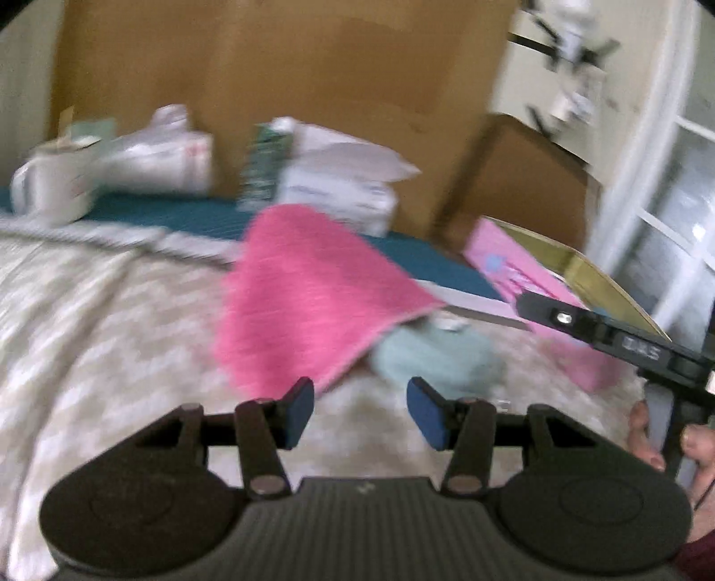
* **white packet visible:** Y
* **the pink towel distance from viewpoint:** 21.7 cm
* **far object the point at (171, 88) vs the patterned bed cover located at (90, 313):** the point at (171, 88)
